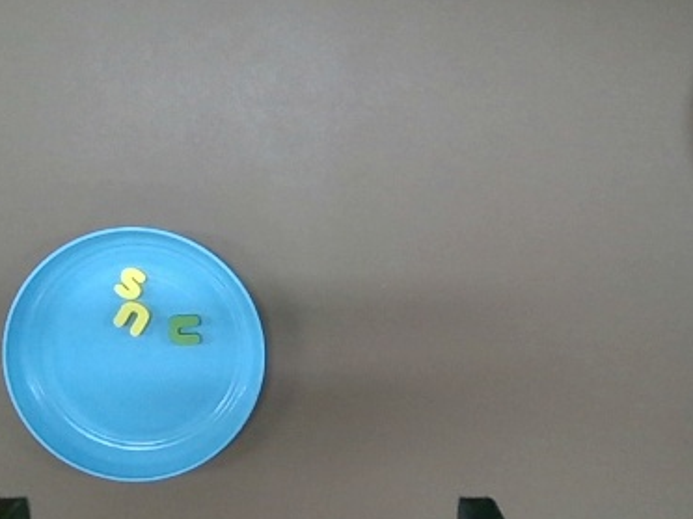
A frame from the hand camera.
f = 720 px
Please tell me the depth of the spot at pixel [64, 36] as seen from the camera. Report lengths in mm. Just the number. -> 531
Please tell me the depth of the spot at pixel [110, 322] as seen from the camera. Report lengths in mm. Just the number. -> 552
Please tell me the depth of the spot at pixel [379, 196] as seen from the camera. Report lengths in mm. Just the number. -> 575
